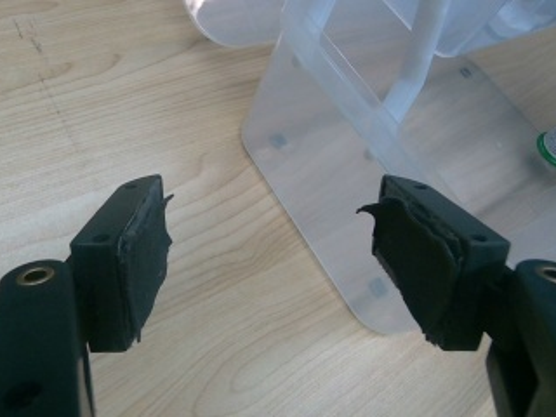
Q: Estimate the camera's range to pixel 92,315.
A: The depth is 7.5 cm.
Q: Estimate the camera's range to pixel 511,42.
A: The depth is 47.2 cm.
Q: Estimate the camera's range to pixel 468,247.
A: The depth is 7.6 cm.
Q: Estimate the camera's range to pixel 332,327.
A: The depth is 22.4 cm.
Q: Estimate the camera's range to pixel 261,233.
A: The depth is 23.5 cm.
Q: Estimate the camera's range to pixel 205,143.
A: The depth is 25.0 cm.
